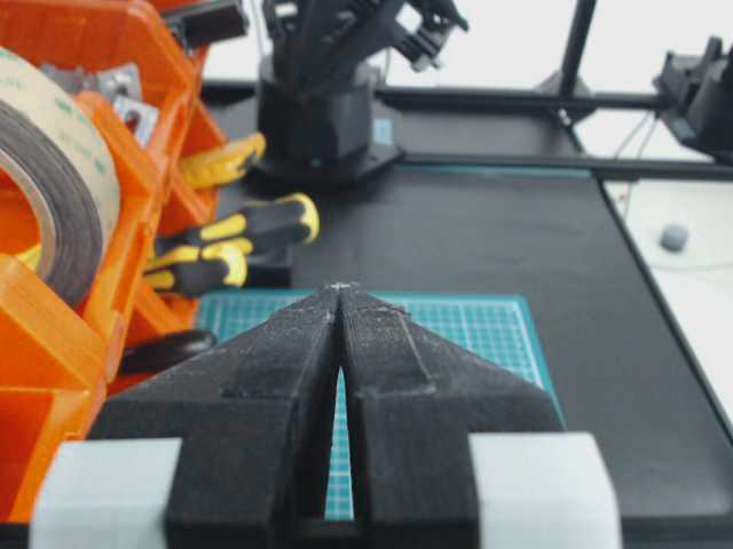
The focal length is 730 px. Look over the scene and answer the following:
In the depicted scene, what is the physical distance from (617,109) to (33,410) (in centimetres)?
86.6

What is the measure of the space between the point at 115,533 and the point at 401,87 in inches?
34.61

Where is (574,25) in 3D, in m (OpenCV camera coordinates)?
(0.266, -0.294, 0.871)

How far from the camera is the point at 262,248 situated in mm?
408

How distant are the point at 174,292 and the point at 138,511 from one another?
328mm

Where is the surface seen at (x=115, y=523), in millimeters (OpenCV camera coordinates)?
(-21, 22, 63)

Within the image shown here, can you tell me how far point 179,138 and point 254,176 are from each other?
0.400 meters

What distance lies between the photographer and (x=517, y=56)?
1851 mm

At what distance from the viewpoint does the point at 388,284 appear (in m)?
0.639

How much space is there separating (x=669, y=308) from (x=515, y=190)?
20.3 cm

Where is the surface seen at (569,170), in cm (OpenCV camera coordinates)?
(23.7, -10.8, 79.5)

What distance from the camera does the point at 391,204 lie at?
0.733m

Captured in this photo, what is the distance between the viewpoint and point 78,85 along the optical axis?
13.57 inches

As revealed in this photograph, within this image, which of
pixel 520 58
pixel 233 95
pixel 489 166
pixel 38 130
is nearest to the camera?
pixel 38 130

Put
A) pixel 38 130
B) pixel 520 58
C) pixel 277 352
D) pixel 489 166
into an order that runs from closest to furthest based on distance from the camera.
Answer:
pixel 277 352
pixel 38 130
pixel 489 166
pixel 520 58

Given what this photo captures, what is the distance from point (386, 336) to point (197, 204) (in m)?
0.349

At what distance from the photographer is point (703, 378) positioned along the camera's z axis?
573 millimetres

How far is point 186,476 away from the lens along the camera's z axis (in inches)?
2.62

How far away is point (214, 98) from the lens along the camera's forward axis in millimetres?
891

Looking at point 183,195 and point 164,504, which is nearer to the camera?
point 164,504

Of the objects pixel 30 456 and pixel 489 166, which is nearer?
pixel 30 456

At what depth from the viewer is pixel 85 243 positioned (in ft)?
0.814
